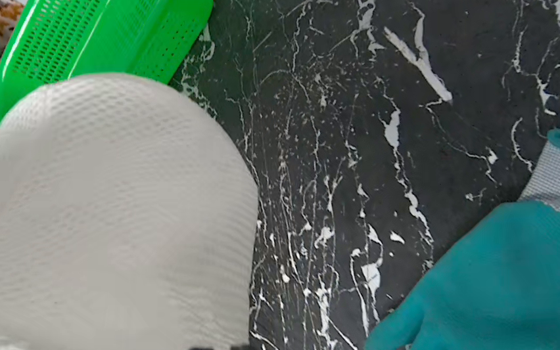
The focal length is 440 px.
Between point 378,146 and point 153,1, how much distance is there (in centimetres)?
36.6

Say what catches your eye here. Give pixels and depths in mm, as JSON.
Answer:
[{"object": "teal glove", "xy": [517, 318], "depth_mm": 310}]

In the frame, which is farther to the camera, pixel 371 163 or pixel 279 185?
pixel 279 185

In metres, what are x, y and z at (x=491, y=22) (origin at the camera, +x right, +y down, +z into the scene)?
(0.155, -0.108, 0.341)

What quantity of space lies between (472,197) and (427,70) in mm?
97

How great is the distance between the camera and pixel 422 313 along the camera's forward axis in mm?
340

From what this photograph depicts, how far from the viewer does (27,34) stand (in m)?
0.586

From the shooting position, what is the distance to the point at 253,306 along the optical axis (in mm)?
435

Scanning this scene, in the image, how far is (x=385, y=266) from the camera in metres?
0.373

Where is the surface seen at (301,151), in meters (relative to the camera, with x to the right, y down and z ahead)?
(0.017, -0.022, 0.421)

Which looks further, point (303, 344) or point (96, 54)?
point (96, 54)

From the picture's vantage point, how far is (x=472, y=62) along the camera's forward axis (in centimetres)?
34.7

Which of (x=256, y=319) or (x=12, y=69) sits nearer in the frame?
(x=256, y=319)

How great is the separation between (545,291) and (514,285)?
1.6 centimetres

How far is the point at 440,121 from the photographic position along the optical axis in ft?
1.169

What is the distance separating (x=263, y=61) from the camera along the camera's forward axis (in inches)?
17.91

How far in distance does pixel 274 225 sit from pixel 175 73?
22.6 cm

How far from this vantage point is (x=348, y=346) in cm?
38.4
